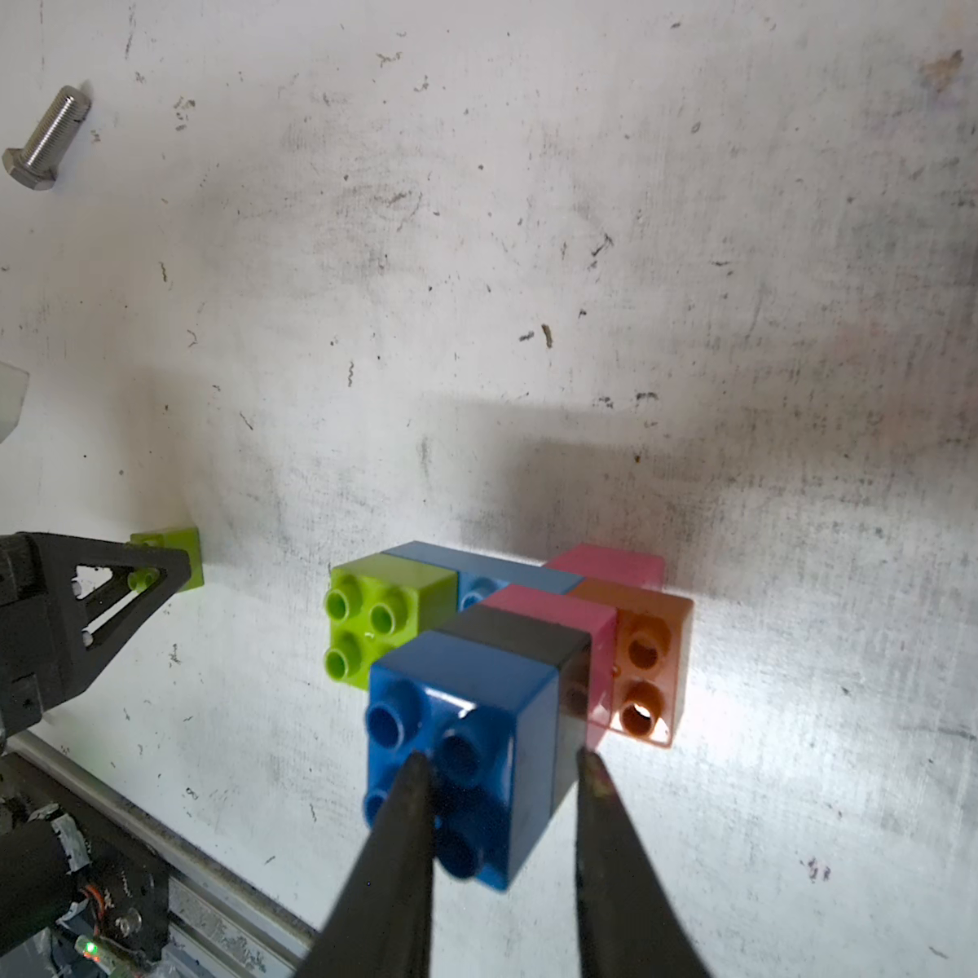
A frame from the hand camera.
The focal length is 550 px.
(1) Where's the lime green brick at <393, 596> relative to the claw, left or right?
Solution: left
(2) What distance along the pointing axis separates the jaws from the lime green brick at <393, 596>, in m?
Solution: approx. 0.07 metres
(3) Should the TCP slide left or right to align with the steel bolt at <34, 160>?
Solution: left
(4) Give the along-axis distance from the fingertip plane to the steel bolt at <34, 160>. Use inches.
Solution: approx. 12 inches
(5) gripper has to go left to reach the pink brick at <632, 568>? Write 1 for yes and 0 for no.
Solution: 0
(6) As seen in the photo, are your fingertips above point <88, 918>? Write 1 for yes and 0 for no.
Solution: 1
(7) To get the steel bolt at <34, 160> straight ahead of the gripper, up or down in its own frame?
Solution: up
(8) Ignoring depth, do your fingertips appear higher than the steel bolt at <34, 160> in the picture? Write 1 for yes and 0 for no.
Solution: 0
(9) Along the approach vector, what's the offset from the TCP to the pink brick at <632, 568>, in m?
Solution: approx. 0.09 metres
